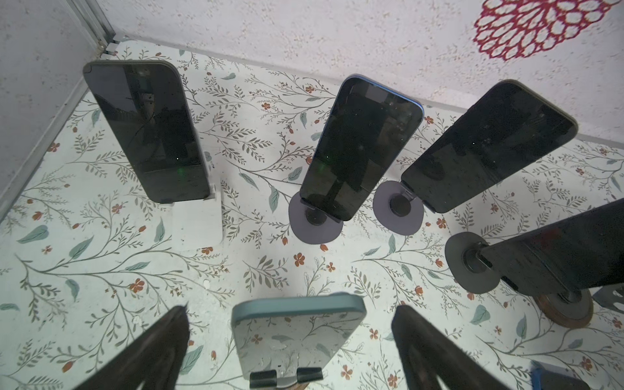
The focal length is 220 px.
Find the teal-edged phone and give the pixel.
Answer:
(297, 337)

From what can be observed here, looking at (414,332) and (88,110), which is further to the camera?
(88,110)

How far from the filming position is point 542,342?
0.29 meters

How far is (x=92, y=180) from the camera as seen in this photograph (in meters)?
0.31

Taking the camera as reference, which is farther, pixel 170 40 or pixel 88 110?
pixel 170 40

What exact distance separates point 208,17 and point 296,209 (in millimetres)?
340

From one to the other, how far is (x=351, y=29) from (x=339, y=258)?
0.34 metres

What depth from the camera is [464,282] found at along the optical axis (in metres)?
0.31

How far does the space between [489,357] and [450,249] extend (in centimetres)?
12.6

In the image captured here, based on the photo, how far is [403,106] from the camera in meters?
0.17

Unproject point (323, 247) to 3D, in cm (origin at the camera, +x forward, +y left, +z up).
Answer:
(30.6, -3.7, -7.2)

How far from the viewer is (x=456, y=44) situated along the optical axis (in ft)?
1.19

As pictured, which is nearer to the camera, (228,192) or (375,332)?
(375,332)

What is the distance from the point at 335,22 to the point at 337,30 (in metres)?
0.01

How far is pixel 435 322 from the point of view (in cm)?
28.4

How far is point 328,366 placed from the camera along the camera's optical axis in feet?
0.84

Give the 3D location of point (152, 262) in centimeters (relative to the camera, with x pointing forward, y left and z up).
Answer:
(28.0, 18.4, -8.4)

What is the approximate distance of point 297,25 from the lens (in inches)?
14.29
